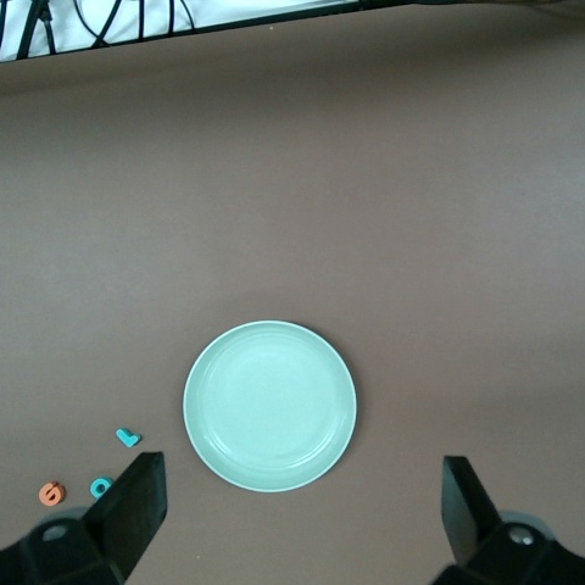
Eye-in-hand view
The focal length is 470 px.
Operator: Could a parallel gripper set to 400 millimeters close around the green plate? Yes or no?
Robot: yes
